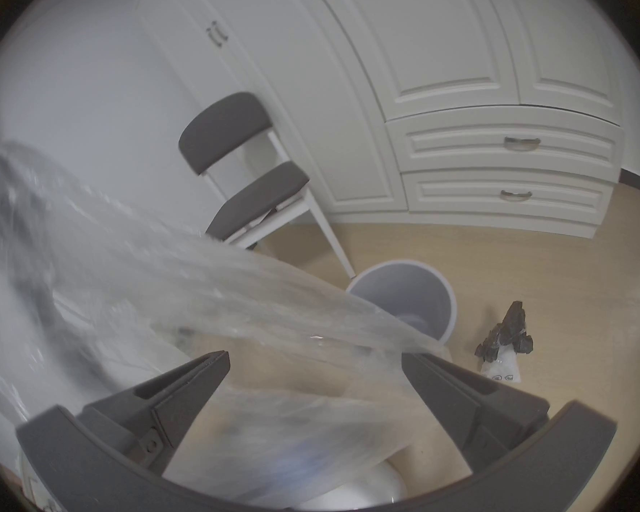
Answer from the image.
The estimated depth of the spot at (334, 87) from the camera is 46.9 cm.
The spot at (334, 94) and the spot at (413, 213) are 53.6 cm apart.
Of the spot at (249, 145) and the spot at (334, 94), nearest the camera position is the spot at (334, 94).
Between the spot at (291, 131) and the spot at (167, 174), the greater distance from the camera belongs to the spot at (167, 174).
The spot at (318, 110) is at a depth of 55.8 cm.
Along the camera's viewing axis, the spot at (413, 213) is 73.3 cm out.
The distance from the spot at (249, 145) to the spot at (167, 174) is 49.1 cm.
